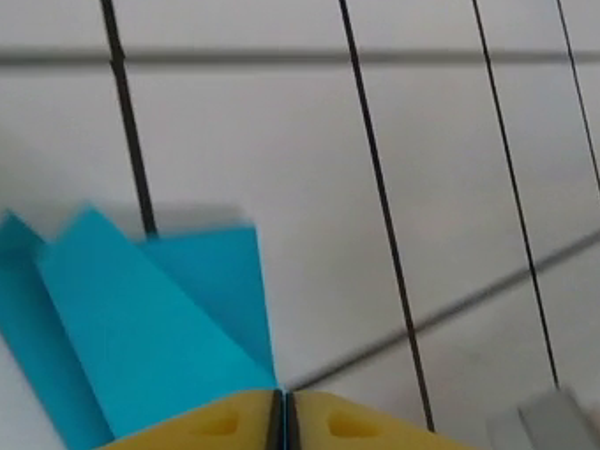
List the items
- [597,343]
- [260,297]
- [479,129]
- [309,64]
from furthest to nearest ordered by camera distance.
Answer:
1. [597,343]
2. [479,129]
3. [309,64]
4. [260,297]

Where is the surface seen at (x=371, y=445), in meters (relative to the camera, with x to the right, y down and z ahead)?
(0.008, 0.023, 0.077)

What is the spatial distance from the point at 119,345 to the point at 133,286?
13 millimetres

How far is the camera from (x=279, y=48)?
0.729 ft

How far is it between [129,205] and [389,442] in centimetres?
11.5

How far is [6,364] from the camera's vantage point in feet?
0.49

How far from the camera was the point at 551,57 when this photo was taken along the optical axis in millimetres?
376

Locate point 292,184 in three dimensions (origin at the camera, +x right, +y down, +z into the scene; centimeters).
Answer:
(-0.3, -1.3, 21.9)

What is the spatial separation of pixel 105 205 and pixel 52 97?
0.03 m

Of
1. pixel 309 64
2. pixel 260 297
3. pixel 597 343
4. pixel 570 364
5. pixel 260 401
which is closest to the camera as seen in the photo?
pixel 260 401

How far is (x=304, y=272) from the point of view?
0.718 ft

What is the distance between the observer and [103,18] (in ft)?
0.57

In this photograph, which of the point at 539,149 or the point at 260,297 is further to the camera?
the point at 539,149

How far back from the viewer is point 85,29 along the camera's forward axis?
171 mm

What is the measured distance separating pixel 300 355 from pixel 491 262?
0.399 feet

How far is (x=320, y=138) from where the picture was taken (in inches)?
9.09

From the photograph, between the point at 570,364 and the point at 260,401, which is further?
the point at 570,364

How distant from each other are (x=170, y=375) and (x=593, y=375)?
0.895 feet

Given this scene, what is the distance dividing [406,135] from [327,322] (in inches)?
3.32

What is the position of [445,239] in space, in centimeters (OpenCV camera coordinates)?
(5.7, 0.5, 27.8)

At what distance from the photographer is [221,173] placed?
0.651 feet

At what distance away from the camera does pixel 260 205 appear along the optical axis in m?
0.21

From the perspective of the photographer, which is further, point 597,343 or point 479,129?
point 597,343
